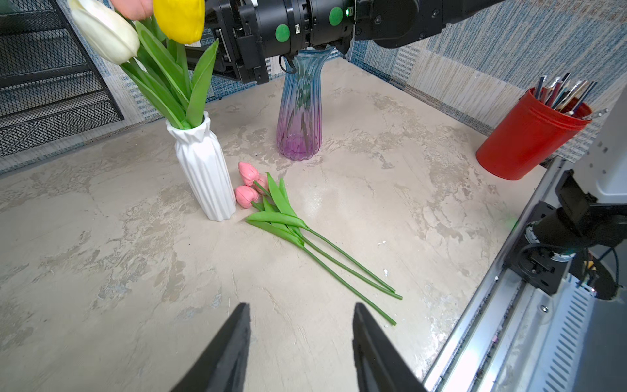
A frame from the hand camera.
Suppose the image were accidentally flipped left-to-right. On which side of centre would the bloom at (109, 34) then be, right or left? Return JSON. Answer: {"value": "right"}
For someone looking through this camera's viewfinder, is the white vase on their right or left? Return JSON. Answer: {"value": "left"}
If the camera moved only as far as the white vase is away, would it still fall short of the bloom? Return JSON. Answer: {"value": "no"}
